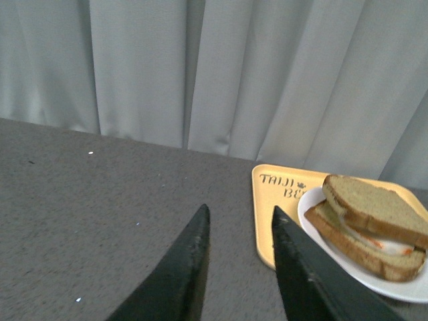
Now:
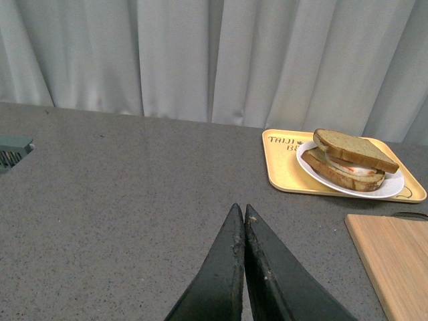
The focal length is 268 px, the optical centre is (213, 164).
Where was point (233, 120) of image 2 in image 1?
[216, 148]
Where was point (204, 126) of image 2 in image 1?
[177, 153]
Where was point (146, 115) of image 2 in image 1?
[102, 133]
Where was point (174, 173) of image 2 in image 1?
[120, 230]
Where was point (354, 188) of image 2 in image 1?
[382, 275]
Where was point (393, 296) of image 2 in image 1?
out of view
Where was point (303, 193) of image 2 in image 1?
hidden
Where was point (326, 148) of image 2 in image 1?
[344, 211]
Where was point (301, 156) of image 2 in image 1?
[305, 215]
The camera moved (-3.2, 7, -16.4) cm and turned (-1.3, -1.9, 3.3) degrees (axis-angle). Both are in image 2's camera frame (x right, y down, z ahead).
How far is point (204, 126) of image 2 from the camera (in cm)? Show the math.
Same point in image 1: (177, 153)
Lens distortion: small
Without the rotation = (177, 153) rotated by (1.3, 1.9, -3.3) degrees = (185, 149)
Shift in y = 149 - 126 = 23 px
Pixels from centre = 149 - 164 = -15 px
Depth = (focal length · move down - pixels from centre · move ahead) / shift = (268 · 7 - (-15) · (-16.4)) / 23 = (1876 - 246) / 23 = 1630 / 23 = 70.9 cm
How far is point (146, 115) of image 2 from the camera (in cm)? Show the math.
Same point in image 1: (102, 133)
Lens distortion: small
Without the rotation = (102, 133) rotated by (1.3, 1.9, -3.3) degrees = (110, 133)
Shift in x = 110 - 146 = -36 px
Pixels from centre = 110 - 213 = -103 px
Depth = (focal length · move right - pixels from centre · move ahead) / shift = (268 · (-3.2) - (-103) · (-16.4)) / (-36) = (-857.6 - 1689.2) / (-36) = -2546.8 / (-36) = 70.7 cm
